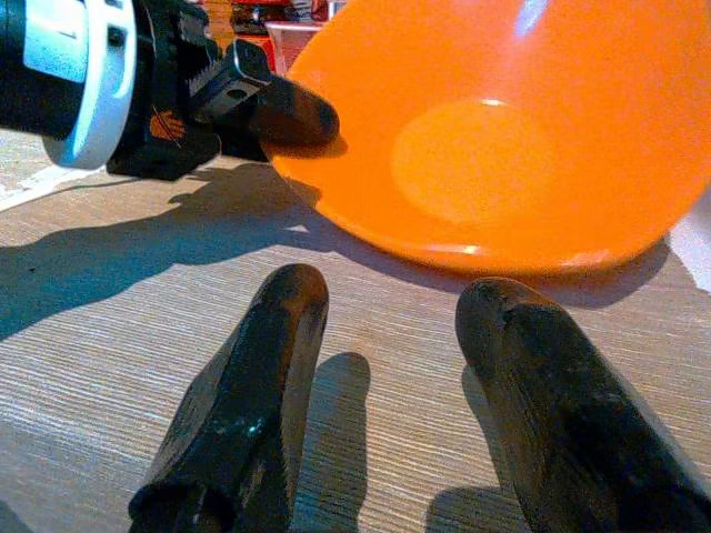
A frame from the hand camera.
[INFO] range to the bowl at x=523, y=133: 9.0 inches
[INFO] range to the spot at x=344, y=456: 4.3 inches
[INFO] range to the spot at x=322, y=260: 7.4 inches
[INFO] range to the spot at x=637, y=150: 7.3 inches
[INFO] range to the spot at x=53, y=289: 6.6 inches
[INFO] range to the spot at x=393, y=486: 4.0 inches
